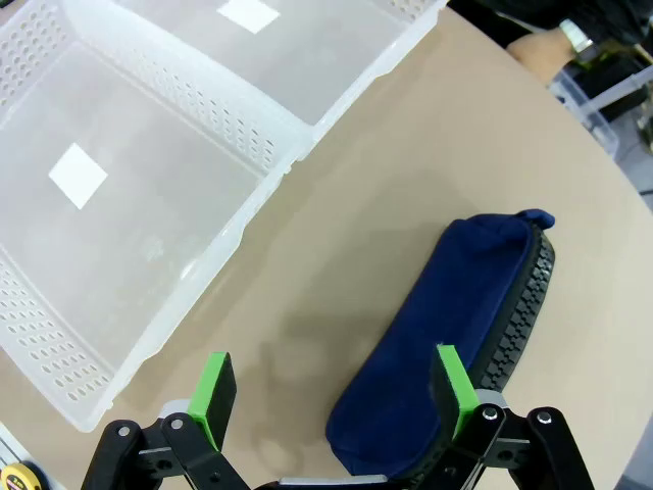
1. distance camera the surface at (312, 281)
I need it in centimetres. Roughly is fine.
26 cm
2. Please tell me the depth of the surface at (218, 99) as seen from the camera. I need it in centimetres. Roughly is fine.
22 cm
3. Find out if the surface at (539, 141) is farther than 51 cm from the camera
no
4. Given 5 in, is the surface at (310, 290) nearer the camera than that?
no
